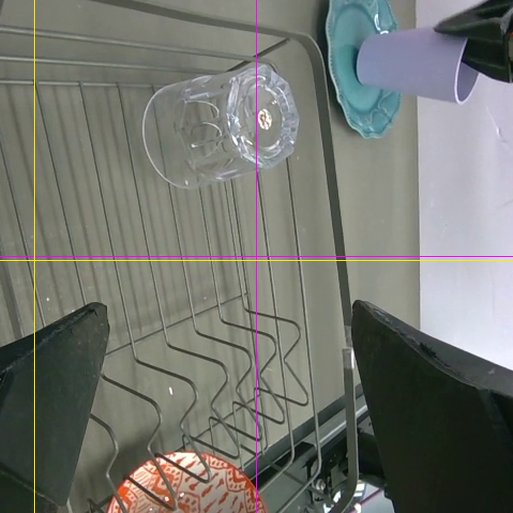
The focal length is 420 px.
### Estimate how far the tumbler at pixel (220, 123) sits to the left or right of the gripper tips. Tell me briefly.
6 mm left or so.

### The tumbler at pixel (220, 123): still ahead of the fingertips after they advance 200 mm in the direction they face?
No.

